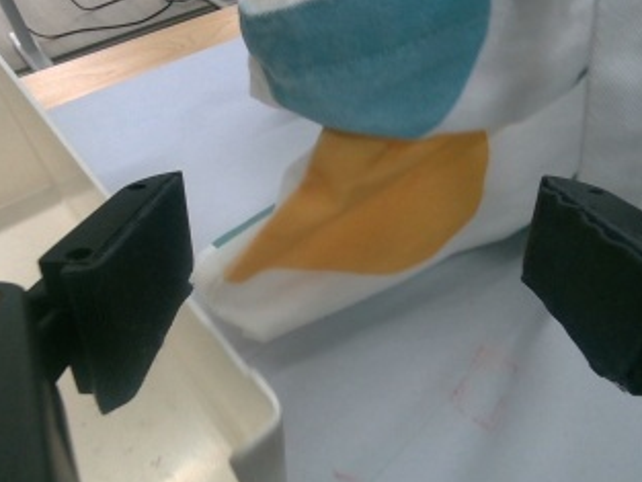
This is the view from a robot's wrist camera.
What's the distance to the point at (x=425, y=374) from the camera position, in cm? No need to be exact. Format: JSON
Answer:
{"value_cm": 26}
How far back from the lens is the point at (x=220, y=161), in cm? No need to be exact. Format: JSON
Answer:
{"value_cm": 36}
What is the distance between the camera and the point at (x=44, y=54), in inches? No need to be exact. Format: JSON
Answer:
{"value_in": 60}
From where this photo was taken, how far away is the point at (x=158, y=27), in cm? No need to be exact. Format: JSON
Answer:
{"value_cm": 172}
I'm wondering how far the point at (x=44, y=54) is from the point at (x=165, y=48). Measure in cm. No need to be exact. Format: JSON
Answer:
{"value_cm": 135}
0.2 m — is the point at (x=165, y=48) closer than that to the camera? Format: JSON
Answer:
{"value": false}
